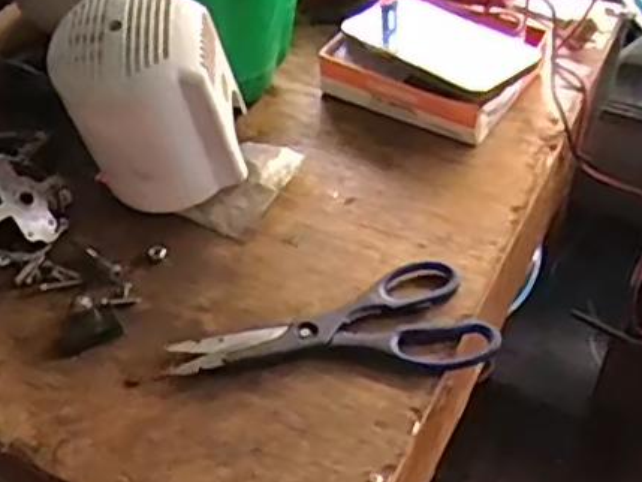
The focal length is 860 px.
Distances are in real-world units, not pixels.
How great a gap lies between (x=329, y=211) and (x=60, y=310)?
0.215 m

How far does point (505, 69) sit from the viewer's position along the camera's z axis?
788 mm

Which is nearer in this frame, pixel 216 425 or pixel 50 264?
pixel 216 425

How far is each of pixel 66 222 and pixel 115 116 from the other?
0.387ft

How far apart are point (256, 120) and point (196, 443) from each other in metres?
0.326

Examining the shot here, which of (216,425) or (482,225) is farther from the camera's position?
(482,225)

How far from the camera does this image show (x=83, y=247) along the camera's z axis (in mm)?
638

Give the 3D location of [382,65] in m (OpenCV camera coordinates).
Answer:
(0.052, -0.149, 0.738)

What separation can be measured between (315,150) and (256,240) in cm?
11.0

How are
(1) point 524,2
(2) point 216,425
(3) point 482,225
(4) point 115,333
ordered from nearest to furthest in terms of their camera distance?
(2) point 216,425 → (4) point 115,333 → (3) point 482,225 → (1) point 524,2

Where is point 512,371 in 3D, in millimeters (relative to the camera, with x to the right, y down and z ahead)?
(205, 141, 941)

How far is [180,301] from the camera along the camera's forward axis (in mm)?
602

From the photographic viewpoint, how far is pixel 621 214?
1032 mm

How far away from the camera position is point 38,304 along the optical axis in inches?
23.99

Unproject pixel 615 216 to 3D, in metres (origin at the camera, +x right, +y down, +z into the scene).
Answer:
(0.345, -0.029, 1.037)

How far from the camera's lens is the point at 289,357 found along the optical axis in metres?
0.556

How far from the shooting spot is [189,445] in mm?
518

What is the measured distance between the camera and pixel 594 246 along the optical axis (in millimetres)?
1083

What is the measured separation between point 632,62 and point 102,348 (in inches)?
28.28

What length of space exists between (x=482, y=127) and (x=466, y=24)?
0.418 ft

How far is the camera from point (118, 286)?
616 mm

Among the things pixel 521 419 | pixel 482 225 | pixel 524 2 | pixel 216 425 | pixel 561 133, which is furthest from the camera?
pixel 521 419

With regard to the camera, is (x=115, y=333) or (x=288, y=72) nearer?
(x=115, y=333)
